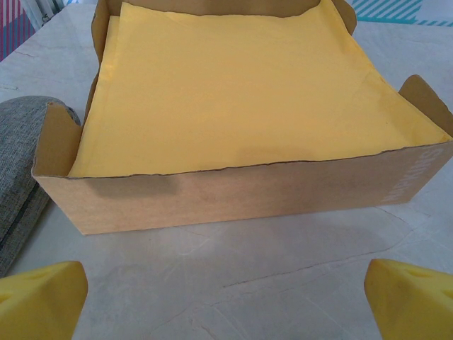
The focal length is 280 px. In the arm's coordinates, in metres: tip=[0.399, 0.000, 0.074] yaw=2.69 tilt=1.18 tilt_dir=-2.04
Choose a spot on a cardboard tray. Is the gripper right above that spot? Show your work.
Cardboard tray: pixel (136, 202)
Where the gripper would land: (220, 319)
Offset right in the picture: about -0.042 m
Offset up in the picture: about 0.042 m
Picture right, in the arm's axes = (cos(yaw), sin(yaw)) = (cos(2.69), sin(2.69)) = (-0.900, 0.436)
Picture up, in the arm's axes = (-sin(yaw), cos(yaw)) = (-0.436, -0.900)
Move = offset right * picture right + offset up * picture up = -0.042 * (-0.900, 0.436) + 0.042 * (-0.436, -0.900) = (0.019, -0.056) m
New position = tip + move = (0.399, 0.000) + (0.019, -0.056) = (0.418, -0.056) m
Length of the move = sqrt(0.019^2 + (-0.056)^2) = 0.059 m
Lined up (within 0.02 m)? 0.059 >= 0.02, so no
